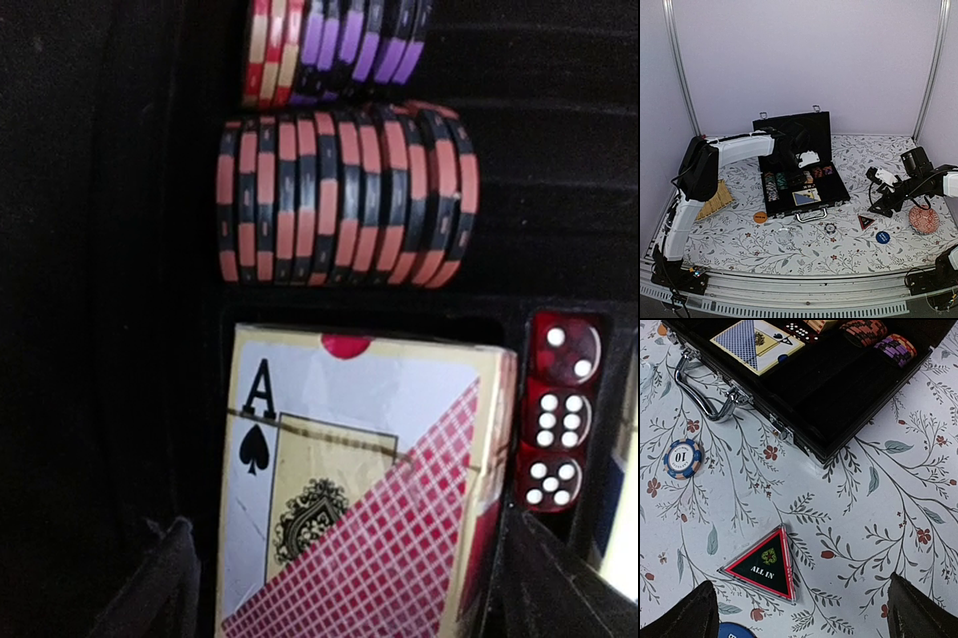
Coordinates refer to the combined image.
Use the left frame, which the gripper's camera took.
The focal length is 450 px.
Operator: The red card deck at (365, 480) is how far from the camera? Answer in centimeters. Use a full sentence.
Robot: From where the picture was taken, the red card deck at (365, 480) is about 9 cm away.
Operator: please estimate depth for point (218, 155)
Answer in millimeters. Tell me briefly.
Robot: The camera is separated from point (218, 155) by 88 mm.
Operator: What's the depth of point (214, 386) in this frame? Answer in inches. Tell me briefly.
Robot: In camera coordinates, point (214, 386) has a depth of 4 in.
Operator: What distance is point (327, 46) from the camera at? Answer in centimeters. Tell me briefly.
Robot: Looking through the camera, point (327, 46) is about 8 cm away.
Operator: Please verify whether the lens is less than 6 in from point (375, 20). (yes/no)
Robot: yes
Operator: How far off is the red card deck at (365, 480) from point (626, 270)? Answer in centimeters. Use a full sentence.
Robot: Going straight from point (626, 270) to the red card deck at (365, 480) covers 8 cm.
